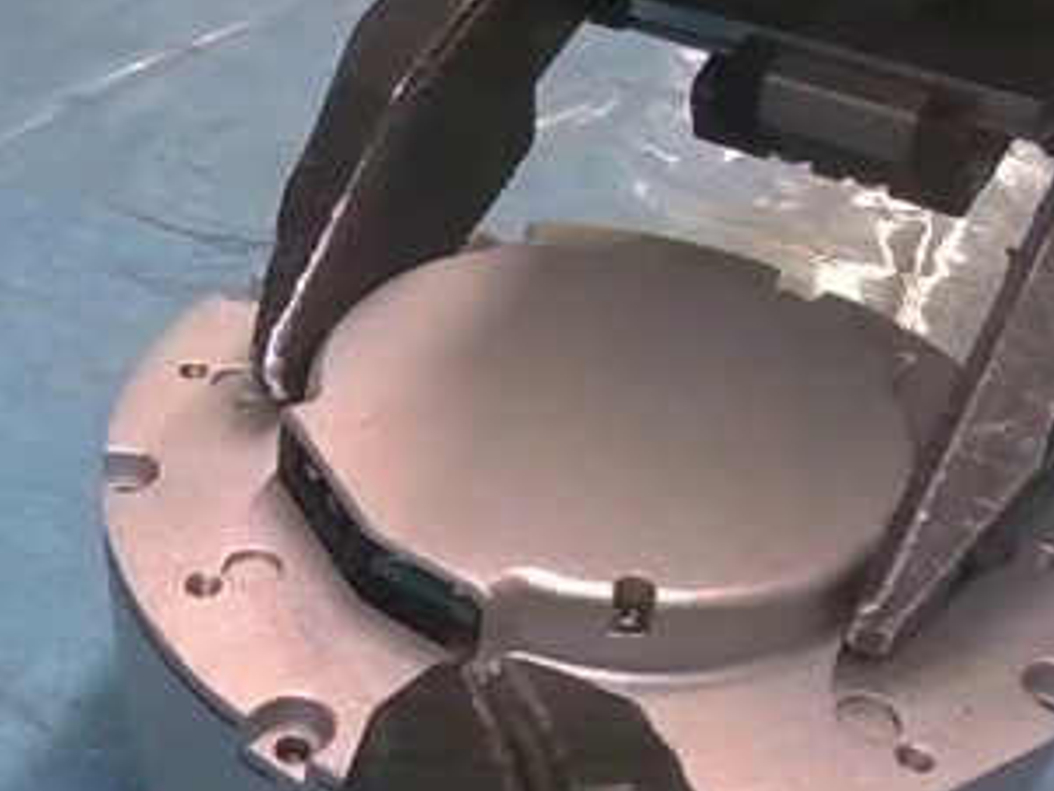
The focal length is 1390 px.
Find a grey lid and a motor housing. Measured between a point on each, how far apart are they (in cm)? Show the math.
Grey lid: at (614, 411), depth ≈ 12.6 cm
Motor housing: at (229, 757), depth ≈ 11.1 cm
Gap across the image ≈ 4.5 cm
Depth gap = 12.6 − 11.1 = 1.5 cm
Distance = √(gap across the image² + depth gap²) = √(4.5² + 1.5²) = 4.7 cm
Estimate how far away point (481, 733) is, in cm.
8.5
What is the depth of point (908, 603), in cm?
10.9
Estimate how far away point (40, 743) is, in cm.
15.3
